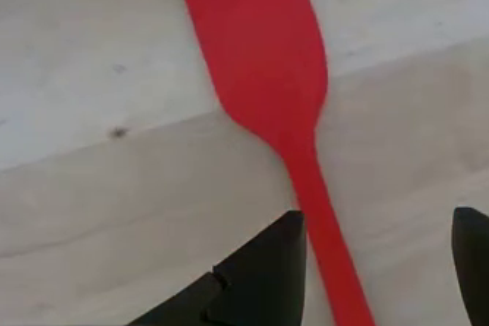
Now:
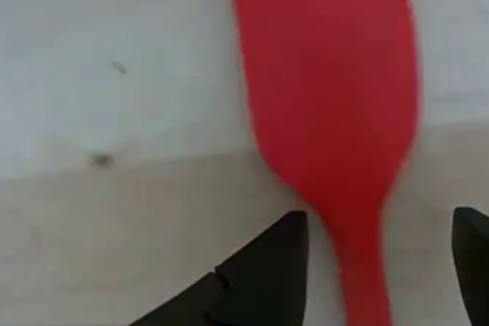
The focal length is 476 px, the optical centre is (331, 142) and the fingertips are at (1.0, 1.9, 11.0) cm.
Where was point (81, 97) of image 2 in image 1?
[97, 92]
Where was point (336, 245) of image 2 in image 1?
[286, 164]
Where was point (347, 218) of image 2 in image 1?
[290, 145]
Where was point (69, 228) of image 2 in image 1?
[104, 183]
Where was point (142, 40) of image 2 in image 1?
[133, 49]
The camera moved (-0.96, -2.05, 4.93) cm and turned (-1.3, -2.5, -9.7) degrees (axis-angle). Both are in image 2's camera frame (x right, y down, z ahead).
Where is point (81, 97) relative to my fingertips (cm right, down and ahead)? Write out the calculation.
Match in image 1: (97, 92)
Lens distortion: small
Corrected for the turn = (97, 92) rotated by (1.3, 2.5, 9.7) degrees = (134, 46)
Disparity in x = 134 - 81 = 53 px
Pixels from centre = 134 - 331 = -197 px
Depth = (focal length * move right - pixels from centre * move ahead) / disparity = (476 * (-0.96) - (-197) * 4.93) / 53 = (-456.96 - (-971.21)) / 53 = 514.25 / 53 = 9.7 cm
Right of the camera = (x - centre x) * depth / focal length = (81 - 331) * 9.7 / 476 = -5.1 cm
Down from the camera = (y - centre y) * depth / focal length = (97 - 142) * 9.7 / 476 = -0.9 cm
From the fingertips = (right, down, depth) - fingertips = (-5.1, -0.9, 9.7) - (1.0, 1.9, 11.0) = (-6.1, -2.8, -1.3) cm
Between the fingers? no
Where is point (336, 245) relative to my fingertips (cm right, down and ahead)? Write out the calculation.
Match in image 1: (286, 164)
Lens distortion: small
Corrected for the turn = (286, 164) rotated by (1.3, 2.5, 9.7) degrees = (305, 147)
Disparity in y = 147 - 245 = -98 px
Pixels from centre = 147 - 142 = 5 px
Depth = (focal length * move down - pixels from centre * move ahead) / disparity = (476 * (-2.05) - 5 * 4.93) / (-98) = (-975.8 - 24.65) / (-98) = -1000.45 / (-98) = 10.2 cm
Right of the camera = (x - centre x) * depth / focal length = (336 - 331) * 10.2 / 476 = 0.1 cm
Down from the camera = (y - centre y) * depth / focal length = (245 - 142) * 10.2 / 476 = 2.2 cm
From the fingertips = (right, down, depth) - fingertips = (0.1, 2.2, 10.2) - (1.0, 1.9, 11.0) = (-0.9, 0.3, -0.8) cm
Between the fingers? yes
